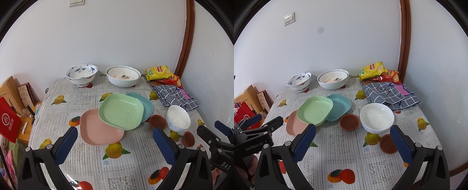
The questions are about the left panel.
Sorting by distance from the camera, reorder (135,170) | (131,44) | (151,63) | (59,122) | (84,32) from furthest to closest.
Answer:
1. (151,63)
2. (131,44)
3. (84,32)
4. (59,122)
5. (135,170)

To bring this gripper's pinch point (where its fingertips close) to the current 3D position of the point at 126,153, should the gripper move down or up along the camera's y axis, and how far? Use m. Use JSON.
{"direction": "down", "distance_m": 0.126}

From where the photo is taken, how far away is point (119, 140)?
9.87 inches

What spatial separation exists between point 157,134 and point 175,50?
0.75 metres

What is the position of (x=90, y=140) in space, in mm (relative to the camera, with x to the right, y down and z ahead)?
(-80, 125, 260)

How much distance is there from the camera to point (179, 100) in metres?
0.41

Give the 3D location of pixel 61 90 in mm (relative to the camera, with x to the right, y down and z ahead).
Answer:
(-301, -66, 439)

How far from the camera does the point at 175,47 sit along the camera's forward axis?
497mm

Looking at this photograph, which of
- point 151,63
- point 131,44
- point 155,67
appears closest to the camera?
point 131,44

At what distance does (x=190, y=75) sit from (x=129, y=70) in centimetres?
52.4

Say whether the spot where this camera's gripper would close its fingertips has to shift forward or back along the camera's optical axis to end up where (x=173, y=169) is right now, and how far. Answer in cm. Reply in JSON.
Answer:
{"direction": "back", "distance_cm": 8.9}

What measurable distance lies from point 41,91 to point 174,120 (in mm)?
916

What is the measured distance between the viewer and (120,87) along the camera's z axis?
0.49 meters

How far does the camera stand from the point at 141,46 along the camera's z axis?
0.49 m

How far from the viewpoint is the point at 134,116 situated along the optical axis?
0.30 m

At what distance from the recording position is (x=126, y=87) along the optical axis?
1.605 ft

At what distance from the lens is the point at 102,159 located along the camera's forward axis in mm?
226

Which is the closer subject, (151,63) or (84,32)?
(84,32)

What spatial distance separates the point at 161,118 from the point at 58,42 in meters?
0.68

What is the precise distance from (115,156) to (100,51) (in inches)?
21.29

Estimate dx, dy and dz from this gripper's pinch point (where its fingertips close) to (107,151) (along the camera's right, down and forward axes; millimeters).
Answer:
(-24, 117, 118)

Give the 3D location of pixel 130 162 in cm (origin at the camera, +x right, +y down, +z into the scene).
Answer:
(4.3, 18.3, 22.3)

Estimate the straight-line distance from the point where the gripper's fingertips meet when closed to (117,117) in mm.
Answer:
177

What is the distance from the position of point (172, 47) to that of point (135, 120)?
646 millimetres

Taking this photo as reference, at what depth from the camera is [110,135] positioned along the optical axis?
11.10 inches

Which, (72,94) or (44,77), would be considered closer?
(72,94)

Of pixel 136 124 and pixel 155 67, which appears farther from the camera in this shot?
pixel 155 67
